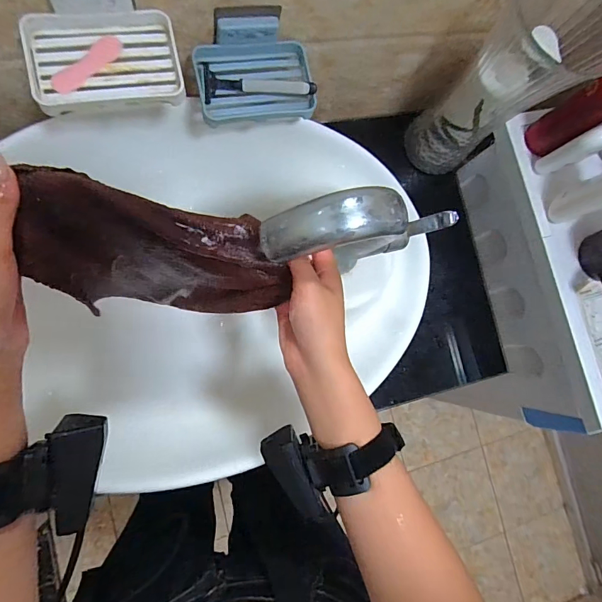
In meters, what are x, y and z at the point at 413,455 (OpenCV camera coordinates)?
(0.369, 0.504, 1.329)

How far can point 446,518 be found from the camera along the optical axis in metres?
1.322

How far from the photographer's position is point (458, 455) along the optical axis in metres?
1.364

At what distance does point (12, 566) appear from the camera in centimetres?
24.3

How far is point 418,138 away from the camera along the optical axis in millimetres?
644

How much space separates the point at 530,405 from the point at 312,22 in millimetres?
653

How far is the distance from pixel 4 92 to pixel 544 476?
1.729 meters

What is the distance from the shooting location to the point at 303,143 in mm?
517

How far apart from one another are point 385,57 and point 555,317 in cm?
43.5

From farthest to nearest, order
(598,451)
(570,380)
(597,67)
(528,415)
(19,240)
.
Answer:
(598,451) > (528,415) > (570,380) > (597,67) > (19,240)

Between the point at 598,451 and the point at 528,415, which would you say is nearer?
the point at 528,415

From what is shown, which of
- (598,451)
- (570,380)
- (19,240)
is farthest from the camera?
(598,451)

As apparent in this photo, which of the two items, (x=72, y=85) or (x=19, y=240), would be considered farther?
(x=72, y=85)

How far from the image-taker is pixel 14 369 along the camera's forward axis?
25.8cm

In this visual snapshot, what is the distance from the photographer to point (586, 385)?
1.855ft

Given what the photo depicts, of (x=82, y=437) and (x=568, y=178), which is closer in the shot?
(x=82, y=437)

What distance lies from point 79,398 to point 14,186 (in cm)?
32.6

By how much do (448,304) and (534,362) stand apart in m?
0.163

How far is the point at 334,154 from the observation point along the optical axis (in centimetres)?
51.7

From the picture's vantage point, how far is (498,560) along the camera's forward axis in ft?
4.445

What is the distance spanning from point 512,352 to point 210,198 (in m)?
0.551

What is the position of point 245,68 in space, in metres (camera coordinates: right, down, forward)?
(-0.061, -0.255, 0.441)

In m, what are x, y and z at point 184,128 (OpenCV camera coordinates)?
(-0.144, -0.215, 0.502)
